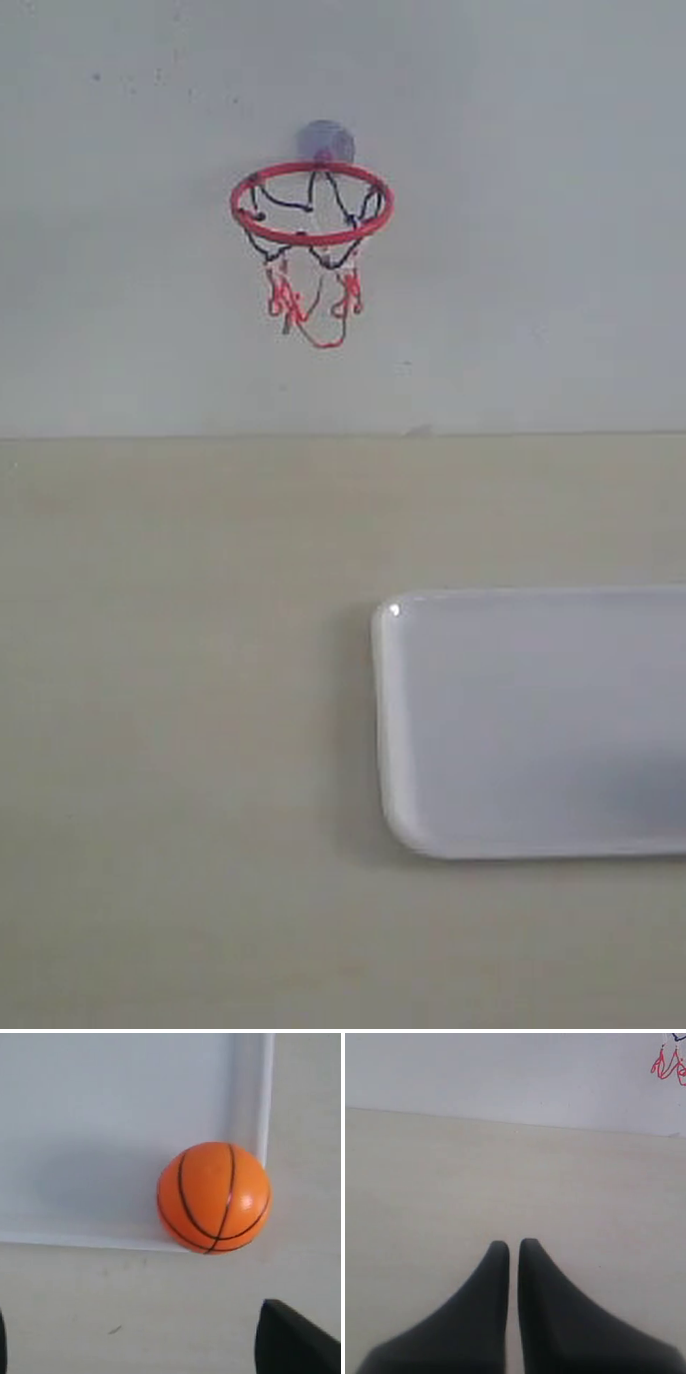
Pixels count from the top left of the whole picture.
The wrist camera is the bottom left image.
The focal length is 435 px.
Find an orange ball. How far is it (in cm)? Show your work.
Position in the image: (213, 1199)
Edges: (157, 1198), (270, 1198)
Size in the image = 270 - 157 = 113 px
Physical size ≈ 5.6 cm
Depth = focal length * physical size / size in the image = 435 * 5.6 / 113 = 21.6 cm
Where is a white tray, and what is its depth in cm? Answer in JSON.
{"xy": [27, 1130], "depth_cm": 28.9}
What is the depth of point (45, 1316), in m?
0.279
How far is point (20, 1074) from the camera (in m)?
0.292
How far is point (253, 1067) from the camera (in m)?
0.266
